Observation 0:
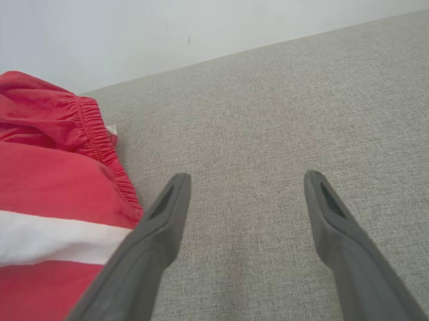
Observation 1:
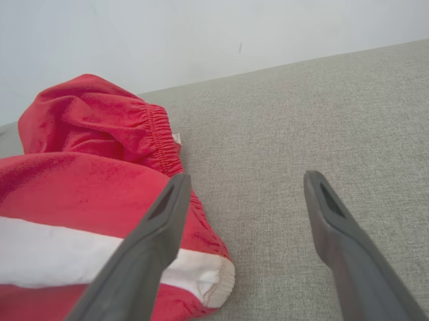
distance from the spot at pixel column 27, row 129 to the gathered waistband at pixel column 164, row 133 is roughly 0.10 m
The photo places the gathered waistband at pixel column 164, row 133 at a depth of 0.24 m.
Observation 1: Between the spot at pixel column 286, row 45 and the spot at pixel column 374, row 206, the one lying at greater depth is the spot at pixel column 286, row 45.
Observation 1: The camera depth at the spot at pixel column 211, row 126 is 0.30 m.
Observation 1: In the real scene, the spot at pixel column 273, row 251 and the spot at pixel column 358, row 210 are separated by 0.06 m, point to point.
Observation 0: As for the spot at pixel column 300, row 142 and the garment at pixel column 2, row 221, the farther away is the spot at pixel column 300, row 142.
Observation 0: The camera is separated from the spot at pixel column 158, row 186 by 0.23 m.
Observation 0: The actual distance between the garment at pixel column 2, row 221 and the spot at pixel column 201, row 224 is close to 0.11 m.
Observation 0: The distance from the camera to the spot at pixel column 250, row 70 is 0.34 m.
